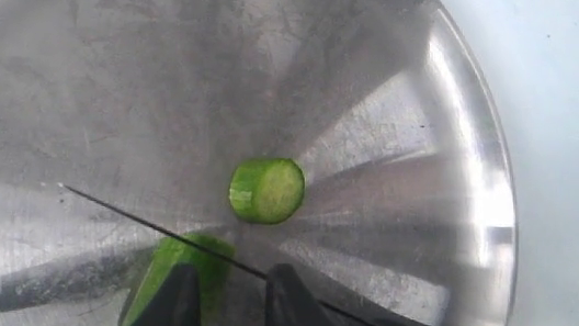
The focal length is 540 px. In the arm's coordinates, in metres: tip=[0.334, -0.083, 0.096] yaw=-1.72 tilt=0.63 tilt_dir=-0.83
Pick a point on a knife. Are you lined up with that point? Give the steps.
Knife: at (152, 225)
Going straight down, the gripper lands at: (158, 279)
Gap right in the image ≈ -0.002 m
Gap up in the image ≈ 0.017 m
Image right, in the arm's axes = (cos(yaw), sin(yaw)) = (cos(-1.72), sin(-1.72)) = (-0.149, -0.989)
Image up, in the arm's axes = (-sin(yaw), cos(yaw)) = (0.989, -0.149)
Move = gap right × image right + gap up × image up = -0.002 × (-0.149, -0.989) + 0.017 × (0.989, -0.149) = (0.017, -0.001) m
Target = tip + move = (0.334, -0.083) + (0.017, -0.001) = (0.351, -0.084) m
Length of the move = √(0.017² + (-0.001)²) = 0.017 m
Lined up (within 0.02 m)? 0.017 < 0.02, so yes
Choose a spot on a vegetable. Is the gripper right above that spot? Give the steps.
Vegetable: at (267, 190)
Going straight down, the gripper lands at: (158, 279)
Gap right in the image ≈ 0.033 m
Gap up in the image ≈ 0.028 m
Image right, in the arm's axes = (cos(yaw), sin(yaw)) = (cos(-1.72), sin(-1.72)) = (-0.149, -0.989)
Image up, in the arm's axes = (-sin(yaw), cos(yaw)) = (0.989, -0.149)
Move = gap right × image right + gap up × image up = 0.033 × (-0.149, -0.989) + 0.028 × (0.989, -0.149) = (0.023, -0.037) m
Target = tip + move = (0.334, -0.083) + (0.023, -0.037) = (0.357, -0.120) m
Length of the move = √(0.023² + (-0.037)²) = 0.044 m
Lined up (within 0.02 m)? 0.044 ≥ 0.02, so no
